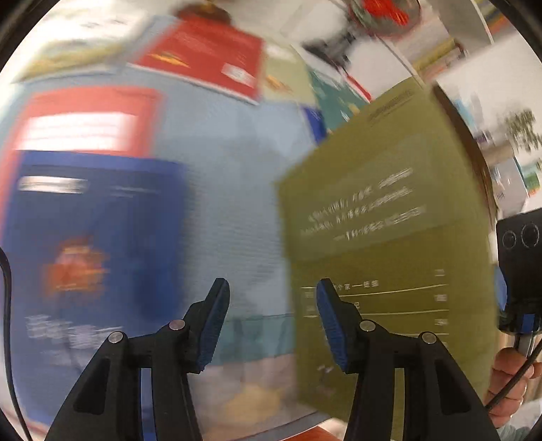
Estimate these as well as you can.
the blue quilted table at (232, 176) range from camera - 0.199 metres.
